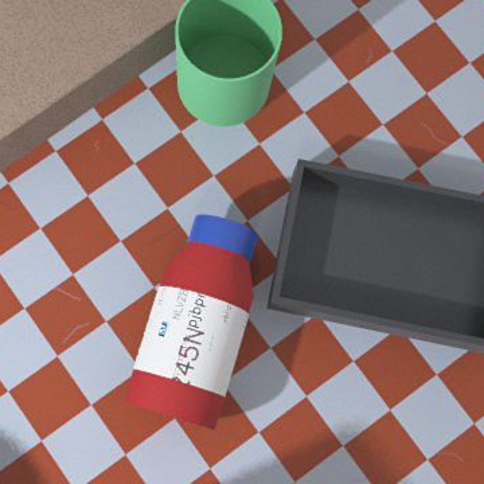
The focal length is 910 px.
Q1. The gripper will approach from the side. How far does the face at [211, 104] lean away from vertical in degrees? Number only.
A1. 0

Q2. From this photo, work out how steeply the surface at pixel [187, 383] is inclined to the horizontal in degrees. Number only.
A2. 11

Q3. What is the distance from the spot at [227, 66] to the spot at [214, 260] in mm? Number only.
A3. 107

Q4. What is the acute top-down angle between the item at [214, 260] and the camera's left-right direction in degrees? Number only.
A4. 74

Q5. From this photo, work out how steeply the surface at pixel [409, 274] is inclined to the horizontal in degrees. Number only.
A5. 0

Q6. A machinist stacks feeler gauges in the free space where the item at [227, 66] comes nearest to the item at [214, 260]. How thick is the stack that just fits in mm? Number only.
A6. 52

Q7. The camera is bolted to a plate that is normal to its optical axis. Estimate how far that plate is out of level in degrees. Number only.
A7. 12

